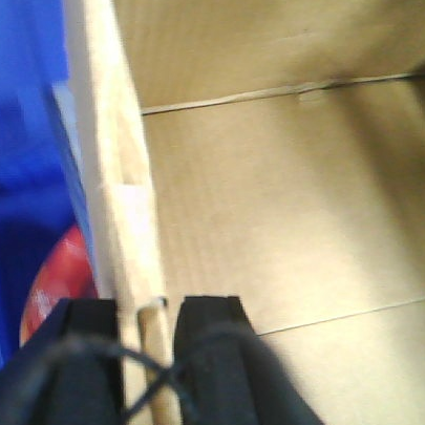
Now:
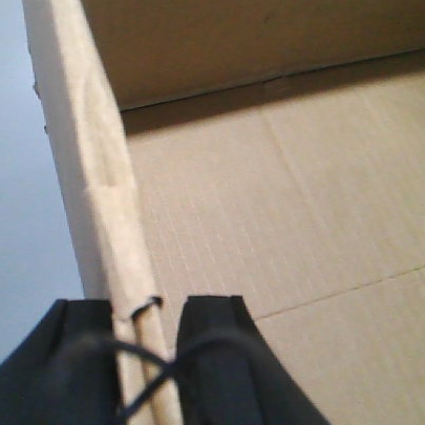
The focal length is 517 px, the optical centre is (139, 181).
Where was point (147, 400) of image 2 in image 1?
moved
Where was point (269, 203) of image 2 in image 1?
[219, 205]
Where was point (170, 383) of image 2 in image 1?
moved
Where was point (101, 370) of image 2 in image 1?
on the gripper
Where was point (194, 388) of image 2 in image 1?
on the gripper
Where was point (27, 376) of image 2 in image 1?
on the gripper
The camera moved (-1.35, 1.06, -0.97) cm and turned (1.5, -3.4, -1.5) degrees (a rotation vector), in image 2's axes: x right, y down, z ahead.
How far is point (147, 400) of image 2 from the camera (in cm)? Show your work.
Match in image 1: it moved, so can't triangulate
Estimated depth: about 8.4 cm
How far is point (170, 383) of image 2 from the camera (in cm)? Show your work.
Match in image 1: it moved, so can't triangulate
Estimated depth: about 8.4 cm
